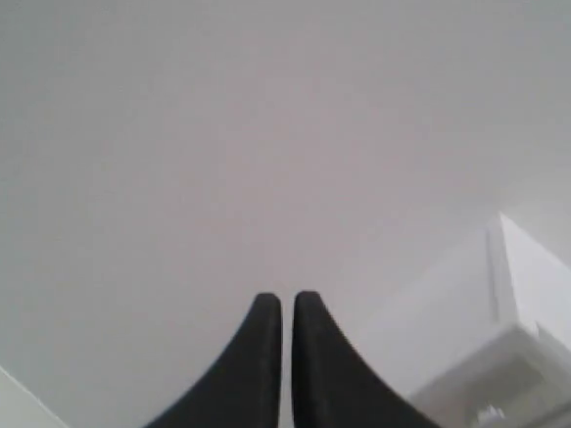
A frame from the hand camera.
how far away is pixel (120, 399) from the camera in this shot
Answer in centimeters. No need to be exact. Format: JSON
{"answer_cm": 80}
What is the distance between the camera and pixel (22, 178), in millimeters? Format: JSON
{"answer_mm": 667}
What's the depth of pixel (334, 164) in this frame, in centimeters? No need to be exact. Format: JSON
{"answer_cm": 56}
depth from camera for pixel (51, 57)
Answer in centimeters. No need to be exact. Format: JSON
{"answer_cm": 59}
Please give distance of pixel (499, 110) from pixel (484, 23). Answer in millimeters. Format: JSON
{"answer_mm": 86}
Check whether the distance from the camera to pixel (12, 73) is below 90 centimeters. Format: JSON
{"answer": true}
